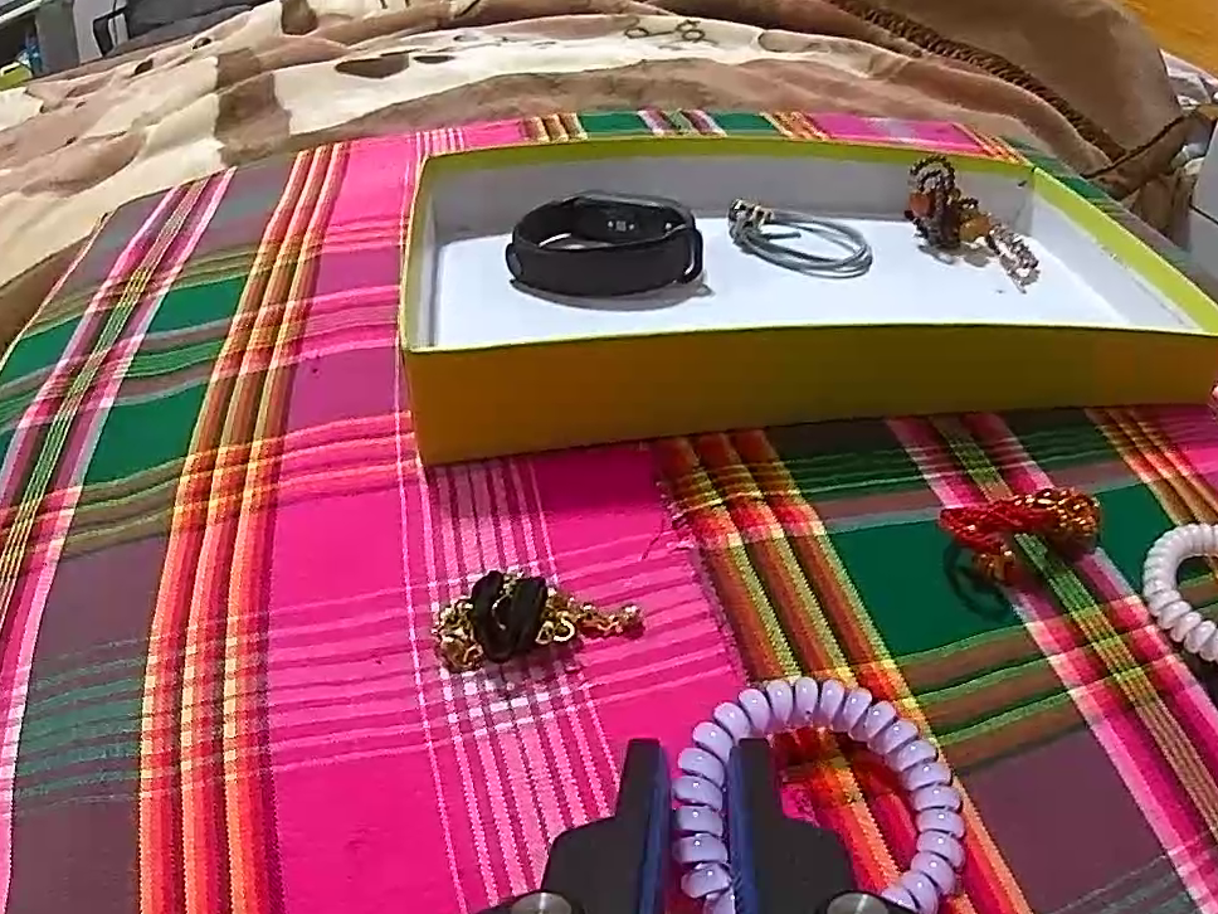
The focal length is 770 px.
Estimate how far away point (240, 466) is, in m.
0.180
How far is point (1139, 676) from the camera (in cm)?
16.3
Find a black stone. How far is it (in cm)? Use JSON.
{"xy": [522, 620], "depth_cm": 14.8}
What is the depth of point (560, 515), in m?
0.179
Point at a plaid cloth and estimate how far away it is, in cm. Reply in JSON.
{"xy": [272, 750], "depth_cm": 13.1}
